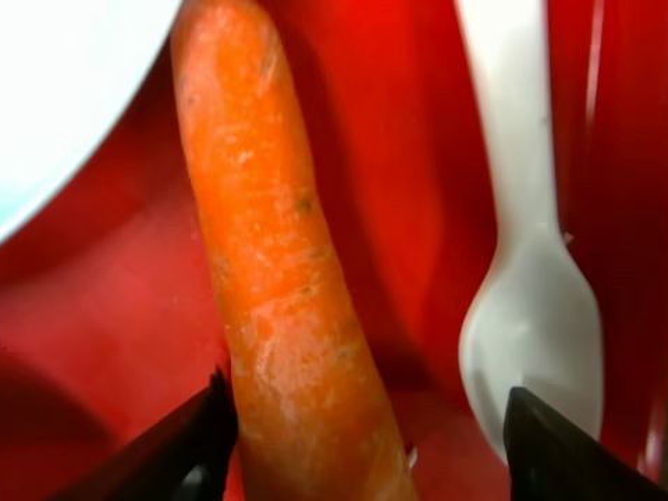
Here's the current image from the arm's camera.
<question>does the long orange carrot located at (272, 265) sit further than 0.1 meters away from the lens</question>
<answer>No</answer>
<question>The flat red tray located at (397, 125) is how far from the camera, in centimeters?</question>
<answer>About 9.3 centimeters</answer>
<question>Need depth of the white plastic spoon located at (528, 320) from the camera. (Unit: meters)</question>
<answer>About 0.090 meters</answer>
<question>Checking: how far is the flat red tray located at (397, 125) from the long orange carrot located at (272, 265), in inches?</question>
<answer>About 1.7 inches</answer>
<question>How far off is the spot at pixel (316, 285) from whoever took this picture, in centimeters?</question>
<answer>About 7.3 centimeters</answer>
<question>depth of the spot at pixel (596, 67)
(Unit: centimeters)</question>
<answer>About 9.1 centimeters</answer>
